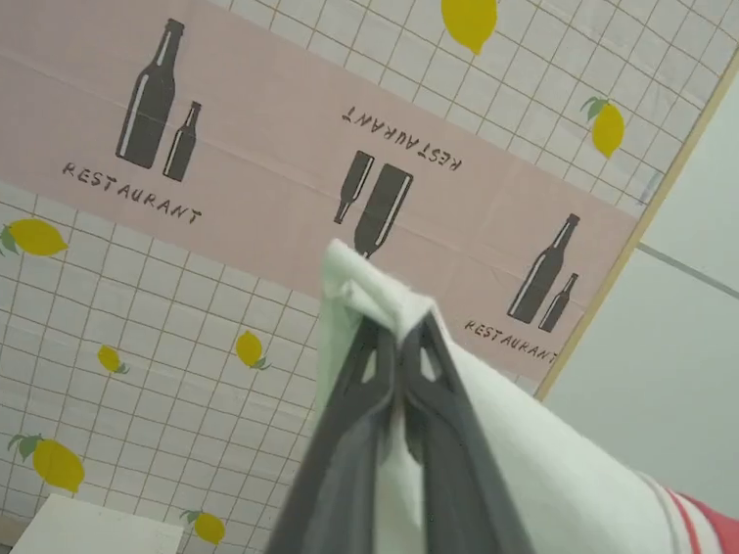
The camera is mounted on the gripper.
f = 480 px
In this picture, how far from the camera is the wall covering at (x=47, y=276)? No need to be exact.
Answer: 66cm
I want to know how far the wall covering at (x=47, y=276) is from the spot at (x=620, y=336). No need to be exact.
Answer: 106cm
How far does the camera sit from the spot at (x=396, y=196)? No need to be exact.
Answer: 69cm
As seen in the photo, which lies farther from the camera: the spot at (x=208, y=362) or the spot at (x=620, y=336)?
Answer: The spot at (x=620, y=336)
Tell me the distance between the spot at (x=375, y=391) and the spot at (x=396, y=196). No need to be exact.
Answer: 62cm
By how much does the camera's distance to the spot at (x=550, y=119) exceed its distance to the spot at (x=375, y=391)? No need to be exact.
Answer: 60cm
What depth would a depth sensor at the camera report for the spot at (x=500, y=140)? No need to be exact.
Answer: 68cm
